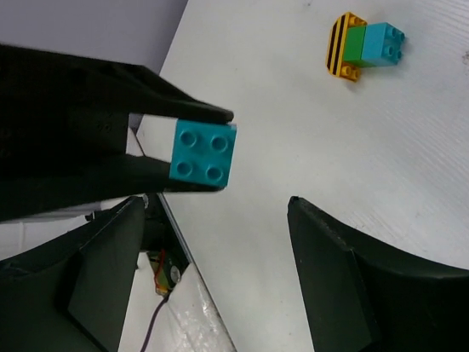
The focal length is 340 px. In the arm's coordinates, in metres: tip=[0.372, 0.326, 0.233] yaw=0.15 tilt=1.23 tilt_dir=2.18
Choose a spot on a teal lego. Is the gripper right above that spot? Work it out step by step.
Teal lego: at (202, 158)
Spot straight below the gripper: (425, 202)
Offset right in the image ≈ -0.019 m
Offset up in the image ≈ 0.022 m
Image right, in the arm's axes = (cos(yaw), sin(yaw)) = (cos(0.15), sin(0.15)) = (0.989, 0.149)
Image up, in the arm's axes = (-sin(yaw), cos(yaw)) = (-0.149, 0.989)
Move = offset right × image right + offset up × image up = -0.019 × (0.989, 0.149) + 0.022 × (-0.149, 0.989) = (-0.022, 0.019) m
Goal = tip + move = (0.372, 0.326) + (-0.022, 0.019) = (0.350, 0.345) m
Length of the move = √((-0.022)² + 0.019²) = 0.029 m
Lined up (within 0.02 m)? 0.029 ≥ 0.02, so no
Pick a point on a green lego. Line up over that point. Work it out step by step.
Green lego: at (355, 33)
Spot straight below the gripper: (425, 202)
Offset right in the image ≈ -0.032 m
Offset up in the image ≈ 0.159 m
Image right, in the arm's axes = (cos(yaw), sin(yaw)) = (cos(0.15), sin(0.15)) = (0.989, 0.149)
Image up, in the arm's axes = (-sin(yaw), cos(yaw)) = (-0.149, 0.989)
Move = offset right × image right + offset up × image up = -0.032 × (0.989, 0.149) + 0.159 × (-0.149, 0.989) = (-0.055, 0.152) m
Goal = tip + move = (0.372, 0.326) + (-0.055, 0.152) = (0.317, 0.478) m
Length of the move = √((-0.055)² + 0.152²) = 0.162 m
Lined up before the move (within 0.02 m)? 0.162 ≥ 0.02, so no
